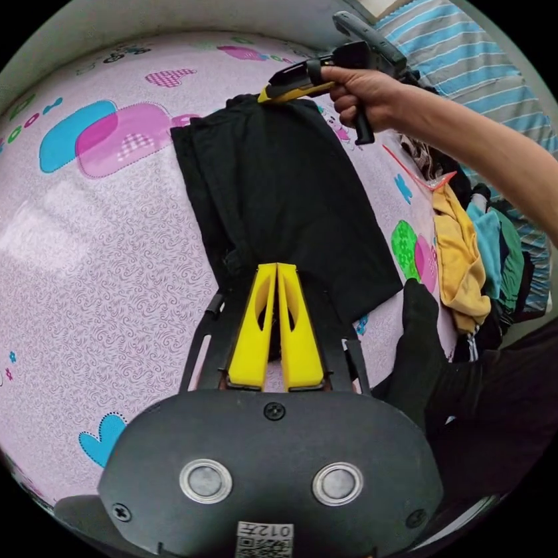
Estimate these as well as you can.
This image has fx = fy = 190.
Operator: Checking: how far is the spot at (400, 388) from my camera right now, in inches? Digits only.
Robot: 9.4
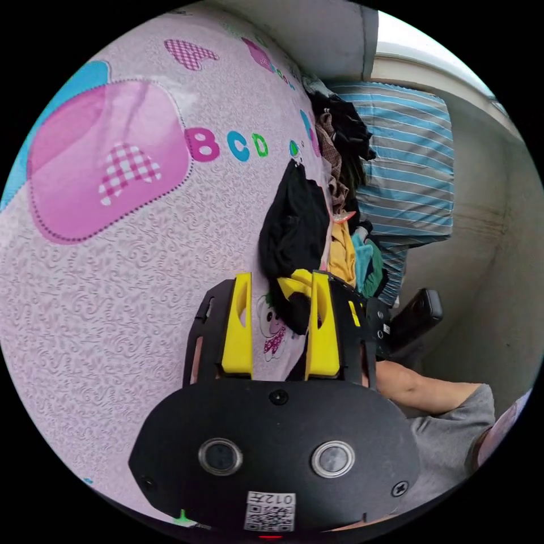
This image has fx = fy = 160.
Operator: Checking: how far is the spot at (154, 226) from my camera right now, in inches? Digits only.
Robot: 4.6
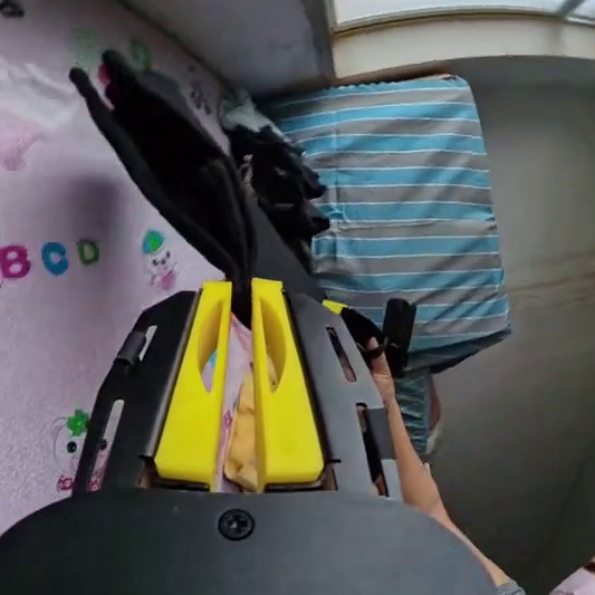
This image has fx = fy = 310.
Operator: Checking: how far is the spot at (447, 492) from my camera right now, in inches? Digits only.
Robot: 106.4
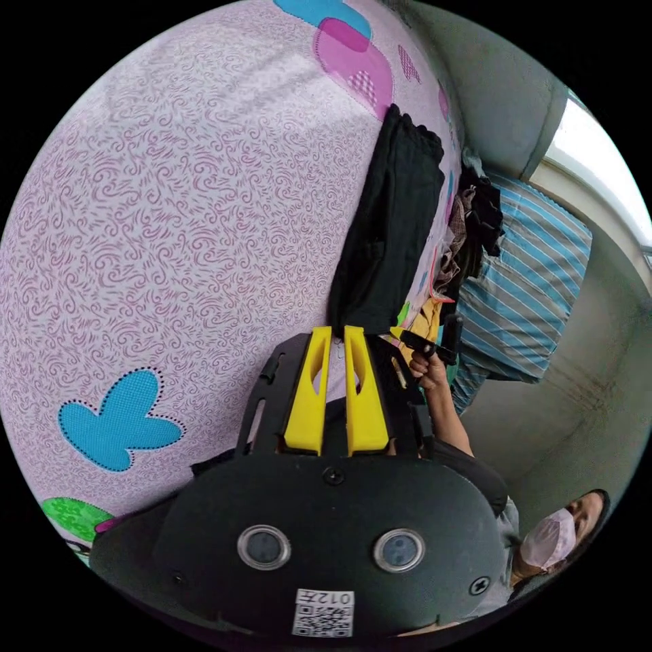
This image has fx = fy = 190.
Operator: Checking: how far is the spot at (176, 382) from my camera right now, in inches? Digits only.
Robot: 4.6
